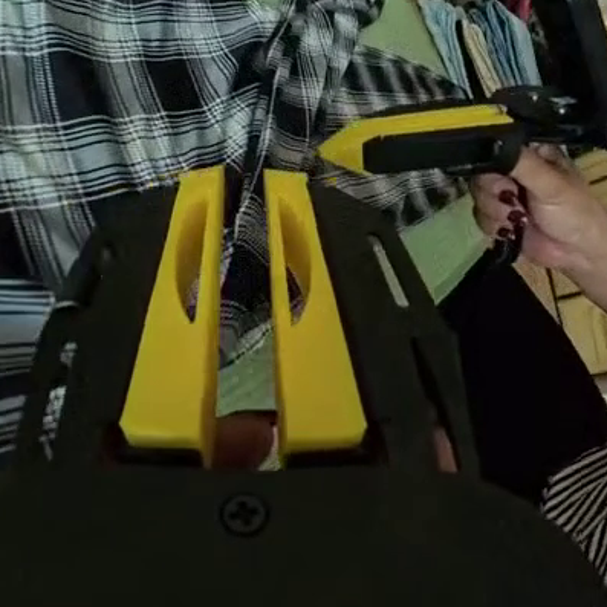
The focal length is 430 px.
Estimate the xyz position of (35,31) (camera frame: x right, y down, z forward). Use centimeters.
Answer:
(-14.2, -13.8, 16.7)

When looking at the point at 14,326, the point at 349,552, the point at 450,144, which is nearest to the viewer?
the point at 349,552

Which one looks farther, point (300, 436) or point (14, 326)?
point (14, 326)

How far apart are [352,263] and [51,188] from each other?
0.159 metres

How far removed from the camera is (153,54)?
229 millimetres

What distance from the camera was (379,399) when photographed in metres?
0.075

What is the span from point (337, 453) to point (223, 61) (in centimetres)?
28.6

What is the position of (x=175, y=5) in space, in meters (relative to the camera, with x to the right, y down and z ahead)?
(-0.087, -0.205, 0.241)

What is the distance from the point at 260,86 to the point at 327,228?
9.22 inches

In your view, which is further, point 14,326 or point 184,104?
point 184,104

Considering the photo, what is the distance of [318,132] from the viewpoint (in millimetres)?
331

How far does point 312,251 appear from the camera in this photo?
3.76 inches

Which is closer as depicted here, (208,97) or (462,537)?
(462,537)

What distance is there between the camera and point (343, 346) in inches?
3.21

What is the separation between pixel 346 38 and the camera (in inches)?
15.80

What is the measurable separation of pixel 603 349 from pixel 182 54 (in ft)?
5.681

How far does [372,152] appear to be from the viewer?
221 millimetres

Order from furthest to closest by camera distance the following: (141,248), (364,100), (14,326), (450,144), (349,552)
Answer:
(364,100) → (450,144) → (14,326) → (141,248) → (349,552)

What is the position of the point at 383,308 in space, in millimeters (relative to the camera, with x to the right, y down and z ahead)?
(16, 1, 87)

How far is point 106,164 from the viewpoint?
7.87 inches

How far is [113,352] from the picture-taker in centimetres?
7.5

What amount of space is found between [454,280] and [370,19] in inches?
13.59
